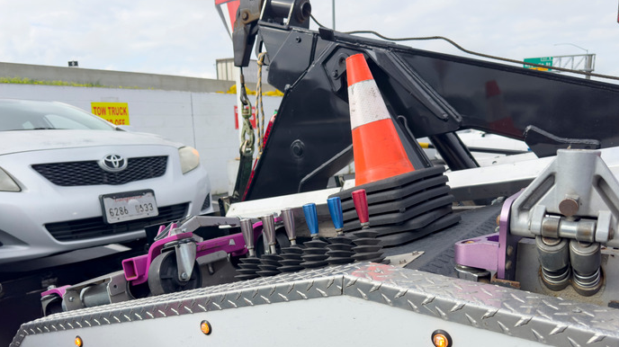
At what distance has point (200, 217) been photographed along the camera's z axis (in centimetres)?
210

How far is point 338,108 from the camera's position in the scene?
2.61 meters

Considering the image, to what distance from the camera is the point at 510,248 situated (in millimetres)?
1121

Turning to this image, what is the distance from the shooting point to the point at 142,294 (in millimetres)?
1969

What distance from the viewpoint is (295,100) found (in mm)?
2727

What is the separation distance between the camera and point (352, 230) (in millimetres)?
1935

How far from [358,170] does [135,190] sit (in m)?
1.61

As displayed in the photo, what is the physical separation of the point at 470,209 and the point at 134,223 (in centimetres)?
201

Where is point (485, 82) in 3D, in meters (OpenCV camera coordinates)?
(0.89, -0.46, 2.41)

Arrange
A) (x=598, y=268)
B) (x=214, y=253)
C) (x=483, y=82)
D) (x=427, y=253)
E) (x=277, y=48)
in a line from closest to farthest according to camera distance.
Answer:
1. (x=598, y=268)
2. (x=427, y=253)
3. (x=214, y=253)
4. (x=483, y=82)
5. (x=277, y=48)

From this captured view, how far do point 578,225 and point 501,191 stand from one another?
1.25 meters

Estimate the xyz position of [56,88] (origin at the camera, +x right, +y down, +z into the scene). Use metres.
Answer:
(-4.94, -1.66, 9.46)

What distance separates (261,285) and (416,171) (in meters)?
0.86

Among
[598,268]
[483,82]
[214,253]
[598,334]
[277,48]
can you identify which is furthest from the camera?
[277,48]

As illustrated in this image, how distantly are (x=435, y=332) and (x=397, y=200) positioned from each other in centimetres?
85

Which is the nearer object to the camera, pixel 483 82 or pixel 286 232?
pixel 286 232

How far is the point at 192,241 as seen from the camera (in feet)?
6.06

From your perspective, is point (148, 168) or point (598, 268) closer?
point (598, 268)

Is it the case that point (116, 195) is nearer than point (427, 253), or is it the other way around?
point (427, 253)

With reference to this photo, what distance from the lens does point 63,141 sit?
3.07 m

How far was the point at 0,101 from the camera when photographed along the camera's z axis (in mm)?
3738

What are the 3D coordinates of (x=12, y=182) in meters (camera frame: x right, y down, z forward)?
(-1.62, 0.05, 2.64)

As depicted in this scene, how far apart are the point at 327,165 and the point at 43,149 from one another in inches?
65.8
